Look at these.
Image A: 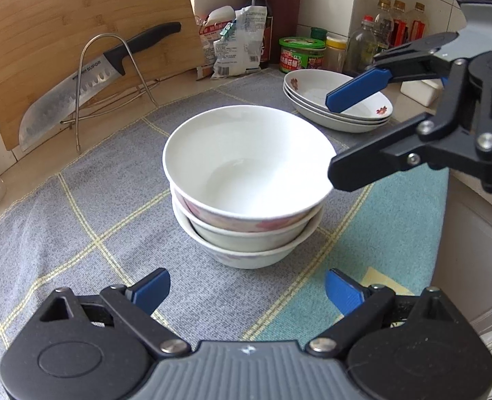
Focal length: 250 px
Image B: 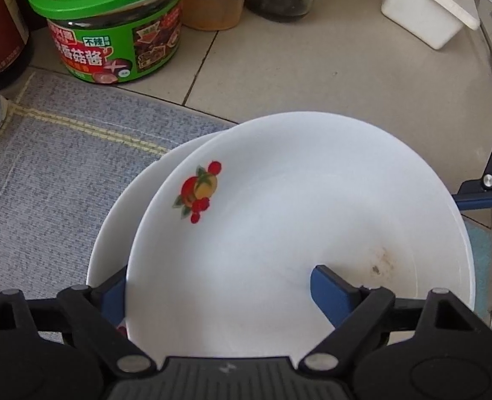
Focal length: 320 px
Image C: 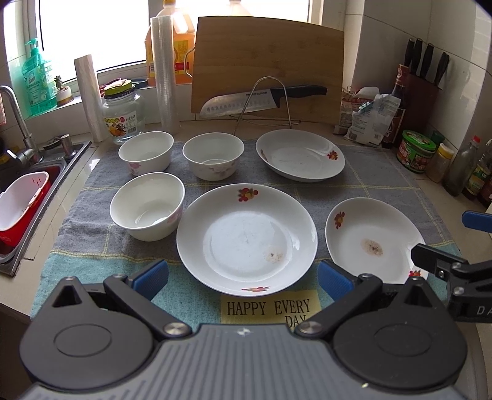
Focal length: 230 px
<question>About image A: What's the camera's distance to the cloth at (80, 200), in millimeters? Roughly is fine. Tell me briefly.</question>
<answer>The camera is 243 mm from the cloth at (80, 200).</answer>
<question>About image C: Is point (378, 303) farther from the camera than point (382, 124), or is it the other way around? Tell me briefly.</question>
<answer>Point (382, 124), it's more distant.</answer>
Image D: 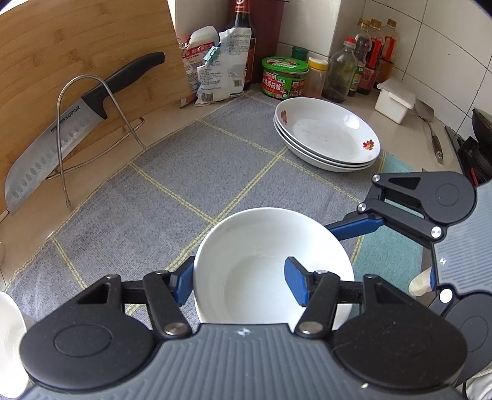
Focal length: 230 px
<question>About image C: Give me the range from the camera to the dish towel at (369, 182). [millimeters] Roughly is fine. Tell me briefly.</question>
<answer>About 429 mm.</answer>
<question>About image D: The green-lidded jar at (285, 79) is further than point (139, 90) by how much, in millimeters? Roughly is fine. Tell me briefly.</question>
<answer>By about 147 mm.</answer>
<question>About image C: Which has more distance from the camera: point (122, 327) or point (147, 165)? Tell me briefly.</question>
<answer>Point (147, 165) is more distant.</answer>
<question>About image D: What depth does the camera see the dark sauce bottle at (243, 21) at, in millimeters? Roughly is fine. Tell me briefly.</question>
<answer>About 354 mm from the camera.</answer>
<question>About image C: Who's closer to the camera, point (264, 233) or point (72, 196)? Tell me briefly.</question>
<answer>The closer one is point (264, 233).</answer>
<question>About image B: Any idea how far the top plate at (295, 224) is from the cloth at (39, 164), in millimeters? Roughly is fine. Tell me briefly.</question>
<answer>Looks like 162 mm.</answer>
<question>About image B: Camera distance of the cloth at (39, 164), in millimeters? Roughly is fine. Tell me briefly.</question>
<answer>Maybe 173 mm.</answer>
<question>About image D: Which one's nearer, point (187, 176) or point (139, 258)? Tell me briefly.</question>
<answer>Point (139, 258), I think.</answer>
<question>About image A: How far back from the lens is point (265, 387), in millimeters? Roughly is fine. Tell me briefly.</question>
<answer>41 mm, roughly.</answer>
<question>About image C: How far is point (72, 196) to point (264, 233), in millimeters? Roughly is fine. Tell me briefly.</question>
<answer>About 387 mm.</answer>
